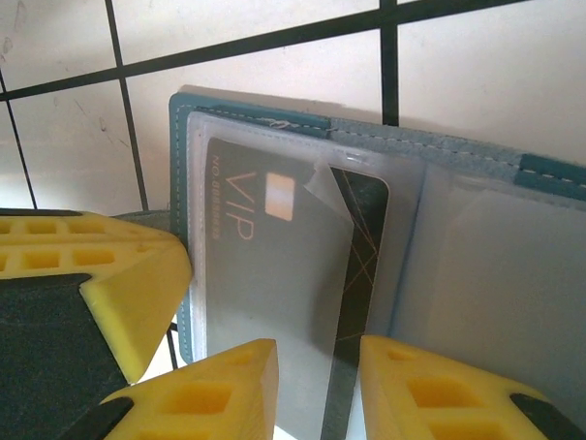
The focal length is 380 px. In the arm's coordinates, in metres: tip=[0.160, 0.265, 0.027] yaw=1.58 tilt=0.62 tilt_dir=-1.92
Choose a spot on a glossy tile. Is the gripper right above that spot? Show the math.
Glossy tile: at (74, 137)
Spot straight below the gripper: (331, 345)
Error right in the image ≈ -0.132 m
Error up in the image ≈ 0.051 m
Image right, in the arm's axes = (cos(yaw), sin(yaw)) = (cos(1.58), sin(1.58)) = (-0.009, 1.000)
Image up, in the arm's axes = (-sin(yaw), cos(yaw)) = (-1.000, -0.009)
Move = error right · image right + error up · image up = -0.132 · (-0.009, 1.000) + 0.051 · (-1.000, -0.009) = (-0.050, -0.132) m
New position = tip + move = (0.160, 0.265) + (-0.050, -0.132) = (0.110, 0.133) m
Length of the move = √((-0.050)² + (-0.132)²) = 0.141 m
Lined up (within 0.02 m)? 0.141 ≥ 0.02, so no
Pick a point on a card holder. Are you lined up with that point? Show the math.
Card holder: at (498, 270)
Spot straight below the gripper: (331, 345)
Error right in the image ≈ 0.036 m
Error up in the image ≈ 0.027 m
Image right, in the arm's axes = (cos(yaw), sin(yaw)) = (cos(1.58), sin(1.58)) = (-0.009, 1.000)
Image up, in the arm's axes = (-sin(yaw), cos(yaw)) = (-1.000, -0.009)
Move = error right · image right + error up · image up = 0.036 · (-0.009, 1.000) + 0.027 · (-1.000, -0.009) = (-0.027, 0.036) m
New position = tip + move = (0.160, 0.265) + (-0.027, 0.036) = (0.133, 0.301) m
Length of the move = √((-0.027)² + 0.036²) = 0.045 m
Lined up (within 0.02 m)? 0.045 ≥ 0.02, so no
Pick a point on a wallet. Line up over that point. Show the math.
Wallet: at (327, 231)
Spot straight below the gripper: (331, 345)
Error right in the image ≈ 0.000 m
Error up in the image ≈ 0.031 m
Image right, in the arm's axes = (cos(yaw), sin(yaw)) = (cos(1.58), sin(1.58)) = (-0.009, 1.000)
Image up, in the arm's axes = (-sin(yaw), cos(yaw)) = (-1.000, -0.009)
Move = error right · image right + error up · image up = 0.000 · (-0.009, 1.000) + 0.031 · (-1.000, -0.009) = (-0.031, 0.000) m
New position = tip + move = (0.160, 0.265) + (-0.031, 0.000) = (0.129, 0.265) m
Length of the move = √((-0.031)² + 0.000²) = 0.031 m
Lined up before the move (within 0.02 m)? 0.031 ≥ 0.02, so no
